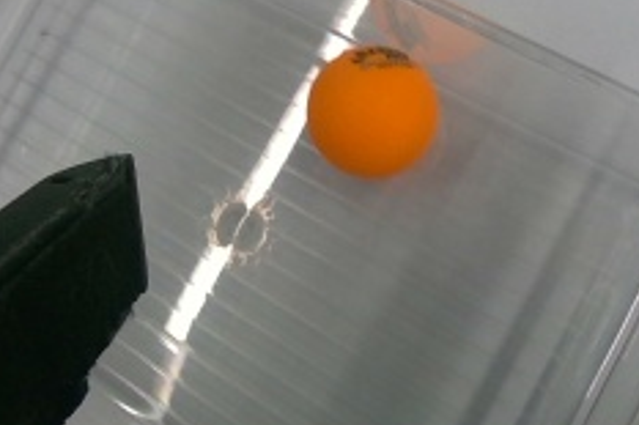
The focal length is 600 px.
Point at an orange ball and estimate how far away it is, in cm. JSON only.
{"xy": [371, 97], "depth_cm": 16.9}
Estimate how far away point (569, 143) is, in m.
0.198
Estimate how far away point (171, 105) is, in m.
0.224
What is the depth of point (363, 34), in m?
0.215
